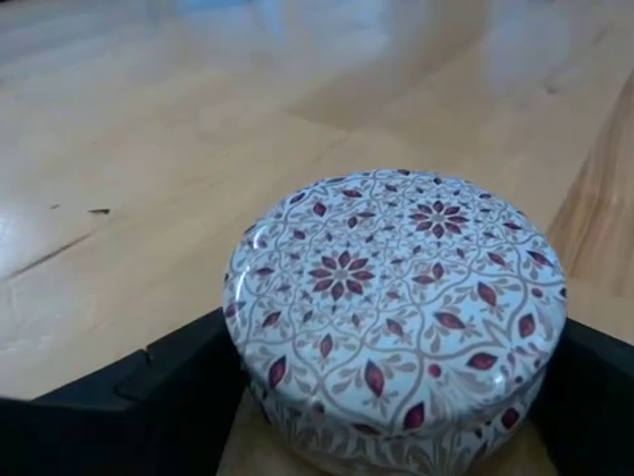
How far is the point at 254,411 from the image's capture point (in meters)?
0.10

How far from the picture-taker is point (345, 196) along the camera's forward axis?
0.324 ft

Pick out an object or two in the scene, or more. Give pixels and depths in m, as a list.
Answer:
- round patterned tin (395, 311): 0.075 m

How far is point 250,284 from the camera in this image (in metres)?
0.09

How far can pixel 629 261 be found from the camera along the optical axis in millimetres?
112

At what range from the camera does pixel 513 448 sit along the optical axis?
8.3cm

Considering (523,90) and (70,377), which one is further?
(523,90)

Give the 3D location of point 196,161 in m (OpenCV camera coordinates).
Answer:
(-0.050, -0.031, 0.180)

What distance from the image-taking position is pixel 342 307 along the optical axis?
77mm

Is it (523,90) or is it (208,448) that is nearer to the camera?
(208,448)

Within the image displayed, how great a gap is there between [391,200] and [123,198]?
0.11 metres

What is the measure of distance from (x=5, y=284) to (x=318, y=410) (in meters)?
0.12

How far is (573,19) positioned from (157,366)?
12.06 inches

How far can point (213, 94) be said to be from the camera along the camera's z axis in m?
0.23

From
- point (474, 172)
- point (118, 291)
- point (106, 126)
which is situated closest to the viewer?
point (118, 291)

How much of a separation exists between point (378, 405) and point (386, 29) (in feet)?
0.89

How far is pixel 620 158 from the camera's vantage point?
147 mm

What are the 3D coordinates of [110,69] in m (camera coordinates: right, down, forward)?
(-0.132, -0.108, 0.280)
